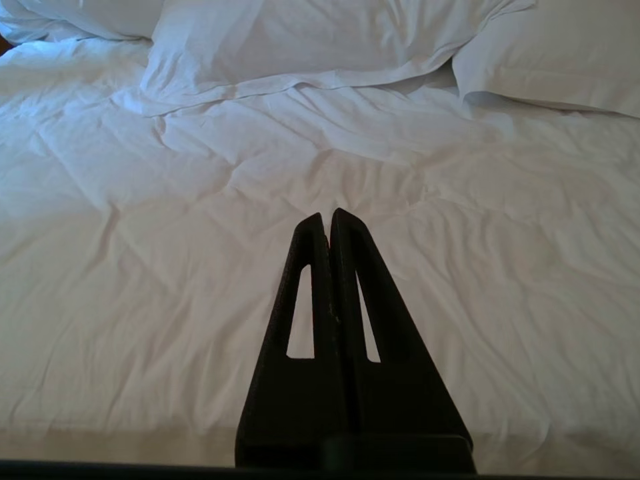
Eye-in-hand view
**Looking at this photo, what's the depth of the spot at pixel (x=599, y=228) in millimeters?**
About 587 millimetres

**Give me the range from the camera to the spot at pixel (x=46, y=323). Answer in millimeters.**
About 454 millimetres

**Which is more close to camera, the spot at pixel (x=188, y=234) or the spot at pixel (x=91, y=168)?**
The spot at pixel (x=188, y=234)

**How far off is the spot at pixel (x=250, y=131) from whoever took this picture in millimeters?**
About 763 millimetres

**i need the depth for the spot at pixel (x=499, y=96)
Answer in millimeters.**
About 830 millimetres

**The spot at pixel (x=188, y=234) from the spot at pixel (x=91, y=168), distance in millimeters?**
About 247 millimetres

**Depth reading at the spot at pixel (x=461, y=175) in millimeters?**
About 674 millimetres

